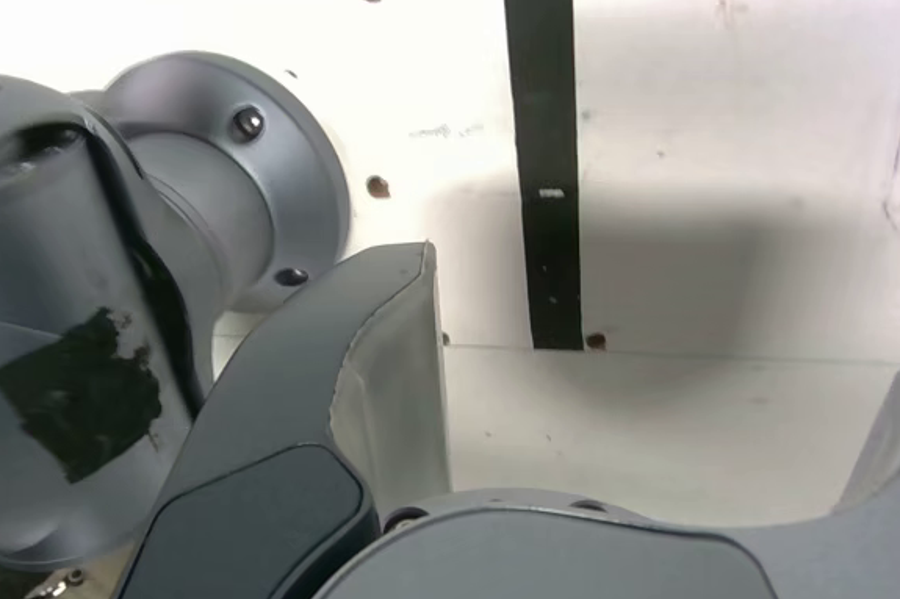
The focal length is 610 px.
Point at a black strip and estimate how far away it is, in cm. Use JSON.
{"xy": [543, 132], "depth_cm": 20.0}
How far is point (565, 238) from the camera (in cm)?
21.9
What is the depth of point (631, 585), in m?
0.054
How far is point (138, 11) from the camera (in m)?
0.209
